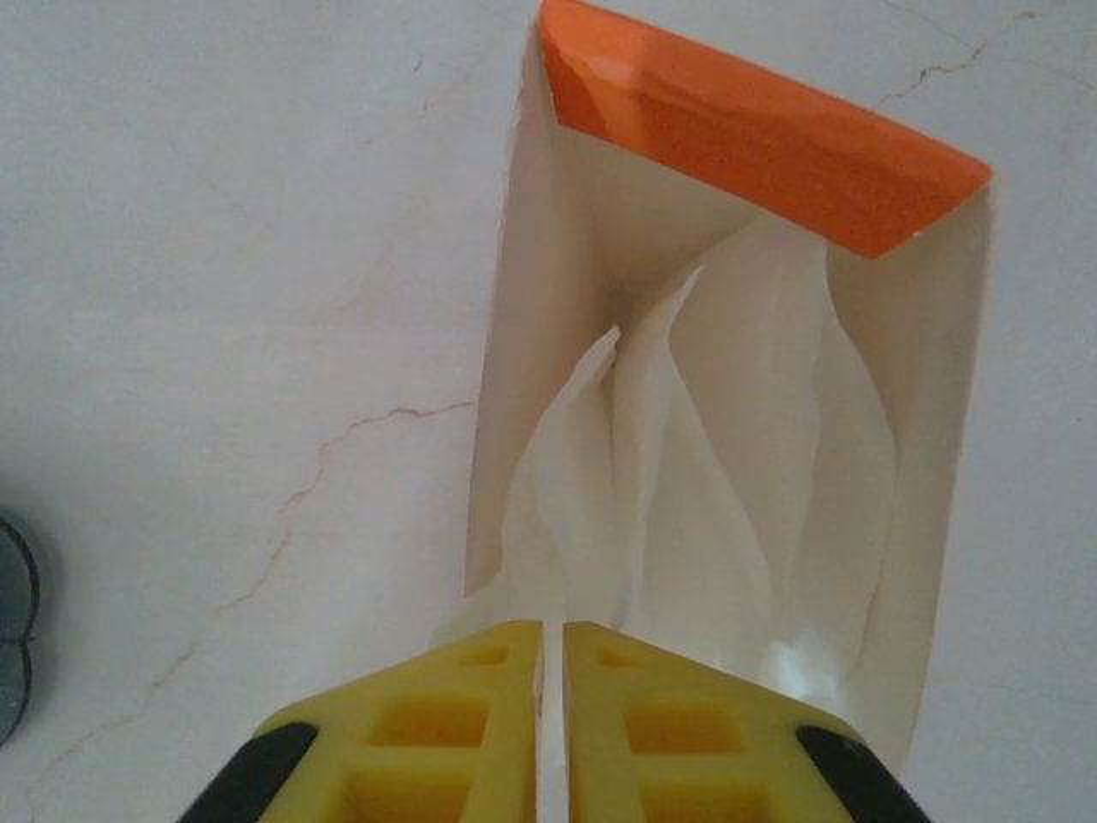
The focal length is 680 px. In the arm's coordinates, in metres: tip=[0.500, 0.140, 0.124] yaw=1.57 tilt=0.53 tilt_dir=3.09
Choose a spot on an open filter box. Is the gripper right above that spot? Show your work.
Open filter box: at (756, 127)
Spot straight below the gripper: (543, 547)
Gap right in the picture ~ 0.021 m
Gap up in the picture ~ 0.063 m
Picture right, in the arm's axes = (cos(yaw), sin(yaw)) = (cos(1.57), sin(1.57)) = (0.001, 1.000)
Picture up, in the arm's axes = (-sin(yaw), cos(yaw)) = (-1.000, 0.001)
Move = gap right * picture right + gap up * picture up = 0.021 * (0.001, 1.000) + 0.063 * (-1.000, 0.001) = (-0.063, 0.021) m
Goal = tip + move = (0.500, 0.140) + (-0.063, 0.021) = (0.437, 0.161) m
Length of the move = sqrt((-0.063)**2 + 0.021**2) = 0.066 m
Lined up (within 0.02 m)? 0.066 >= 0.02, so no
